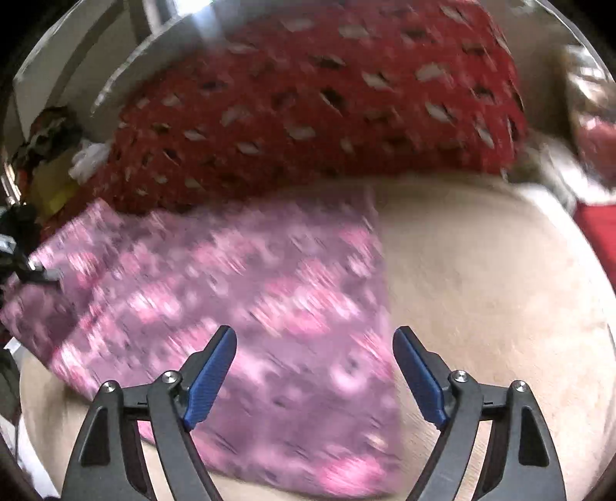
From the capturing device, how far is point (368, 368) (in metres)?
0.124

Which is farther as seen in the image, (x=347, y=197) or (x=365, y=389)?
(x=347, y=197)

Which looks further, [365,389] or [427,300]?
[427,300]

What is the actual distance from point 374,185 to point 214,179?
258 millimetres

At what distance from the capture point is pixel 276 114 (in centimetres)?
26.7

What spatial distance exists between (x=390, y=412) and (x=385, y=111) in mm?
308

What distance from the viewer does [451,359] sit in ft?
0.362

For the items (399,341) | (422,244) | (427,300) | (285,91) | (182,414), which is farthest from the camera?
(285,91)

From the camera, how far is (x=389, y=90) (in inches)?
8.70

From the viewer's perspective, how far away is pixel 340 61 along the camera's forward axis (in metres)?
0.205

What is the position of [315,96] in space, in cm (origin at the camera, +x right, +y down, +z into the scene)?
(0.5, -20.9, 24.3)

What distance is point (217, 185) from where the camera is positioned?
35.9cm

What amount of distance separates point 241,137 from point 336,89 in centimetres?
14.9

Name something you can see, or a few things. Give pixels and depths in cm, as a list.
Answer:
- beige blanket (481, 301): 12.5 cm

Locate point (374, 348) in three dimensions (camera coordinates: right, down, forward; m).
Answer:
(0.038, 0.051, 0.132)

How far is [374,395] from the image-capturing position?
11.2cm

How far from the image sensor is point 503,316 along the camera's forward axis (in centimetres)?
11.1

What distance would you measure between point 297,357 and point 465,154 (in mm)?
324
